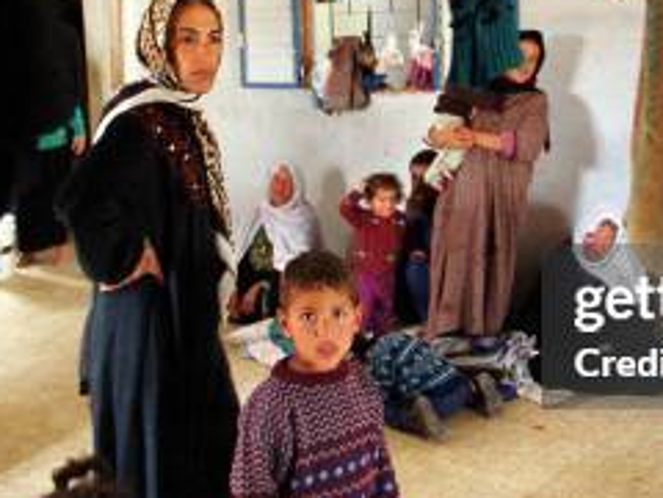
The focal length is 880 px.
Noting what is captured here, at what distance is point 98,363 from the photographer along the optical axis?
76.9 inches

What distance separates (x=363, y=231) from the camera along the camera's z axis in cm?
406

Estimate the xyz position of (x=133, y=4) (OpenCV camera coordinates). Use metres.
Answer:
(-1.19, -1.49, 5.27)

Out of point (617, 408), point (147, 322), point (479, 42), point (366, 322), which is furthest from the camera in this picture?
point (366, 322)

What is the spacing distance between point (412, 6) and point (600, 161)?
116cm

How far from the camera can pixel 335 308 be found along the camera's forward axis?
158 cm

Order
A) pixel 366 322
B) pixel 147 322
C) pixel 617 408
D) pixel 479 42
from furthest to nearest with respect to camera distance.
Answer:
pixel 366 322, pixel 617 408, pixel 147 322, pixel 479 42

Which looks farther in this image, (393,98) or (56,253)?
(393,98)

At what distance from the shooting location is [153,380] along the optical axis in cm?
188

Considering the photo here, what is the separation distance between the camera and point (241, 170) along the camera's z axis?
16.2 feet

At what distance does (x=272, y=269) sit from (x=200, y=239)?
2.55 m

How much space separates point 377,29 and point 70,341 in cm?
210

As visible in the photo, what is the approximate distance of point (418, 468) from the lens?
299cm

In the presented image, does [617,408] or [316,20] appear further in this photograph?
[316,20]

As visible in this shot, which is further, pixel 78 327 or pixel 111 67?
pixel 111 67

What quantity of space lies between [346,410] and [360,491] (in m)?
0.16

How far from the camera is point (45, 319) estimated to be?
4.70 meters

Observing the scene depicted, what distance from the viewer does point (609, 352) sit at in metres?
3.65

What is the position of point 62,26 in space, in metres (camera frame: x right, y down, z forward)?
(-0.31, -0.26, 1.02)

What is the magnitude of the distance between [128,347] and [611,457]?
6.05 ft

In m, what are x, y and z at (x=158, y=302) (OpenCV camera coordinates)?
(-0.35, 0.10, 1.88)

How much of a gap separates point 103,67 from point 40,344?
193cm

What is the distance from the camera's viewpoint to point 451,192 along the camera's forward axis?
11.9 feet
